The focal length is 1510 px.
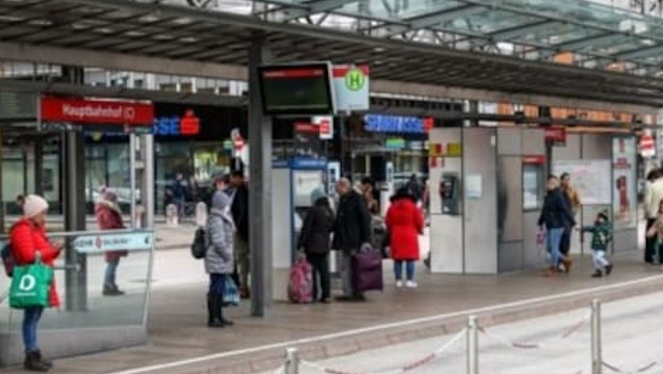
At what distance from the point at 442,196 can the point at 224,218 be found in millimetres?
9899

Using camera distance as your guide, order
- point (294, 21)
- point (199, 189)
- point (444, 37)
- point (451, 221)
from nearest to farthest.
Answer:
point (294, 21), point (444, 37), point (451, 221), point (199, 189)

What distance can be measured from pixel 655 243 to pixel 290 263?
7244 mm

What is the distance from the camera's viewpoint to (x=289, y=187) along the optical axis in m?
25.3

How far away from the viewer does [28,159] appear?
165 ft

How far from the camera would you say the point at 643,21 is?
24.8 metres

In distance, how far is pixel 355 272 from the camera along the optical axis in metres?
22.2

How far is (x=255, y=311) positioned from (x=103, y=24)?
4.49 m

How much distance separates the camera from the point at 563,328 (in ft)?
63.3

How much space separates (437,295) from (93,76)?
26805 mm

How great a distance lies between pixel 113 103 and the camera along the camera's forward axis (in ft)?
63.3

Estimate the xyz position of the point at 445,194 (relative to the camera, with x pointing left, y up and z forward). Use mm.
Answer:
(-2079, -142, 27491)

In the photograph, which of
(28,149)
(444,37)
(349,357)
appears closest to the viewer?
(349,357)

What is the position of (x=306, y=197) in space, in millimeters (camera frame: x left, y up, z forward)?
(430, -179, 25533)

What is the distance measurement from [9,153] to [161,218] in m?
11.5

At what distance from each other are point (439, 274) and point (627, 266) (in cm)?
419

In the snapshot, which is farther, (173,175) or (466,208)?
(173,175)

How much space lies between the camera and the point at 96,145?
50.6 metres

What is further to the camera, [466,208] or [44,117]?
[466,208]

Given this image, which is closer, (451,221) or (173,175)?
(451,221)

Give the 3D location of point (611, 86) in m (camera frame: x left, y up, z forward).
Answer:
(-5.85, 2.10, 31.59)

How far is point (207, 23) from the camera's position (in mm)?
17354

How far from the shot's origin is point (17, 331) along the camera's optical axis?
588 inches
